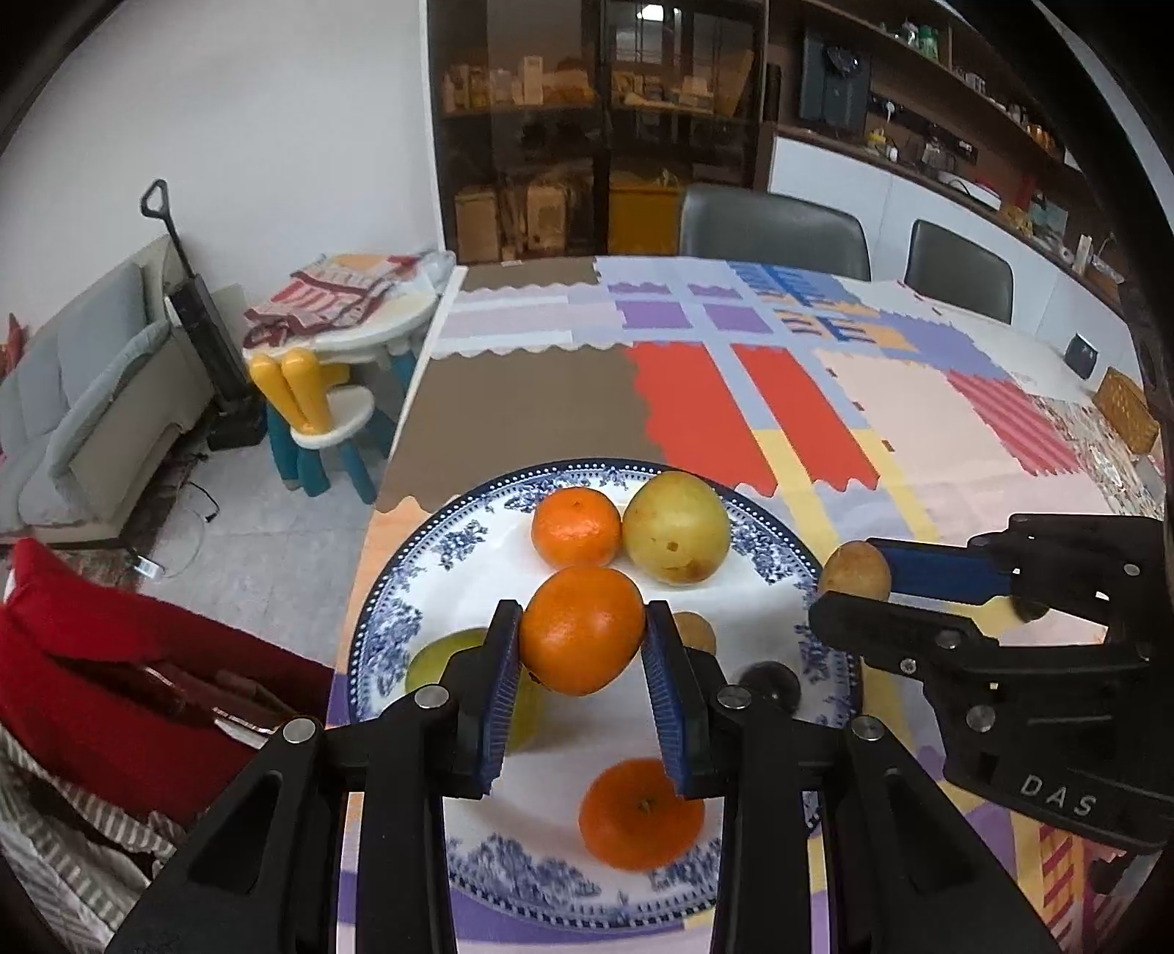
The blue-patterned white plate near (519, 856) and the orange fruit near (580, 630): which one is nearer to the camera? The orange fruit
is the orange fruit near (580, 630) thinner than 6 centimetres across Yep
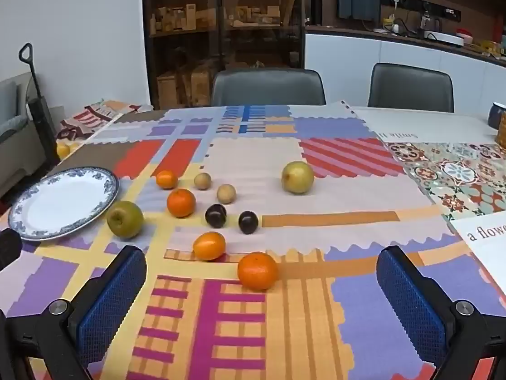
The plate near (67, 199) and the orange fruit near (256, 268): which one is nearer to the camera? The orange fruit
